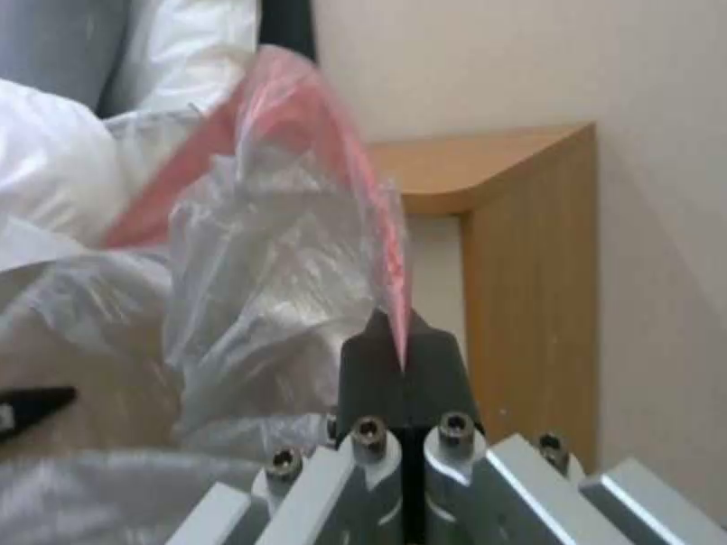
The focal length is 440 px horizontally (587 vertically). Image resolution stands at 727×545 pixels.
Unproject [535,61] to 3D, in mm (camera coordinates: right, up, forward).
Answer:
(225, 207, 574)

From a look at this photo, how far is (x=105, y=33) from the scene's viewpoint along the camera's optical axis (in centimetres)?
66.4

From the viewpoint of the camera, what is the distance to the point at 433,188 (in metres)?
0.331

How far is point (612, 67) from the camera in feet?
1.702

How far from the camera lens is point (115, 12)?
0.683 meters

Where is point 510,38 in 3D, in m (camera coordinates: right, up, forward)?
(0.197, 0.235, 0.589)

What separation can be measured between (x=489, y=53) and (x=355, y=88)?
0.256 metres

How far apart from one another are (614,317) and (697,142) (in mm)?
184

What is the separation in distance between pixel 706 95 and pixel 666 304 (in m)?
0.185

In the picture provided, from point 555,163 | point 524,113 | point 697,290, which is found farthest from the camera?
point 524,113

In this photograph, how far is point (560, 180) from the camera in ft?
1.482

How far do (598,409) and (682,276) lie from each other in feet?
0.591

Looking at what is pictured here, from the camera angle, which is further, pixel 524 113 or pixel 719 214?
pixel 524 113

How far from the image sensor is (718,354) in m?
0.510

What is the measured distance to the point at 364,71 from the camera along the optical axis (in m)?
0.762

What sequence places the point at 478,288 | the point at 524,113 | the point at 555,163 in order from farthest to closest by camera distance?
the point at 524,113
the point at 555,163
the point at 478,288

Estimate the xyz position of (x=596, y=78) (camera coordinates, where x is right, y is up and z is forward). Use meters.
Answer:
(0.283, 0.177, 0.533)

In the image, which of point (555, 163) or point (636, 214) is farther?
point (636, 214)

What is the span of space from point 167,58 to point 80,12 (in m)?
0.120

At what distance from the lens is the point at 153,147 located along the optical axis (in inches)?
23.76

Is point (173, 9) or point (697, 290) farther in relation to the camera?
point (173, 9)

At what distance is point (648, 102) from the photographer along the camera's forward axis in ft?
1.651

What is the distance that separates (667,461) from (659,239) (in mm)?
228
